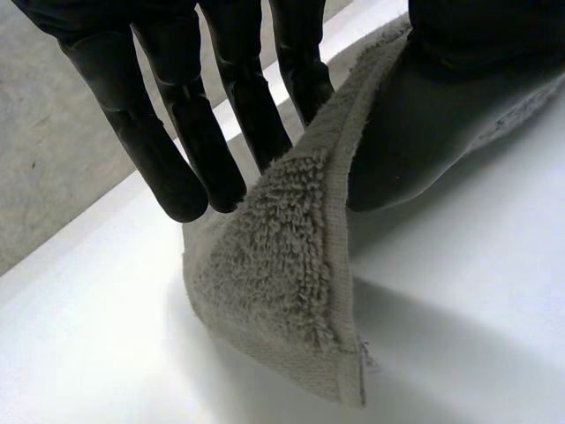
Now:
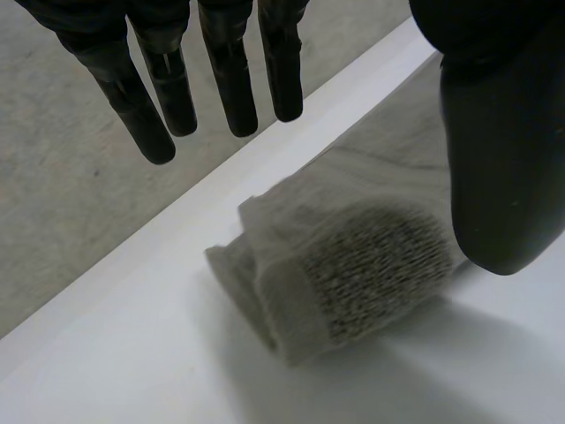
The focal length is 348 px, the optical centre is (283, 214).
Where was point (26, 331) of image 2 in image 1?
out of view
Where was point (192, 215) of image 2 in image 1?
[127, 201]
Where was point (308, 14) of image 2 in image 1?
hidden
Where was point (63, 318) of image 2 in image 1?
[8, 293]
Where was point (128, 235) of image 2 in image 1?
[68, 221]
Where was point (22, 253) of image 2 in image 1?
out of view
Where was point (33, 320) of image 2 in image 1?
out of view
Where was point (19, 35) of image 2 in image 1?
out of view
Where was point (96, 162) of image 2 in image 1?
[33, 154]
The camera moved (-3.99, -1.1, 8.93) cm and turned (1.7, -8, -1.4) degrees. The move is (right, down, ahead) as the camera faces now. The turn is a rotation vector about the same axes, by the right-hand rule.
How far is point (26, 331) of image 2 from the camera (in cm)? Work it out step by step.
Match in image 1: out of view, so can't triangulate
Estimated depth ≈ 41.8 cm
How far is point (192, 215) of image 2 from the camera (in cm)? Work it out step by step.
Match in image 1: (127, 201)
Lens distortion: small
With the camera's turn undone = (127, 201) rotated by (-1.7, 8, 1.4) degrees = (183, 209)
Shift in x = 183 − 192 = -9 px, too small to triangulate
Estimated depth ≈ 43.1 cm
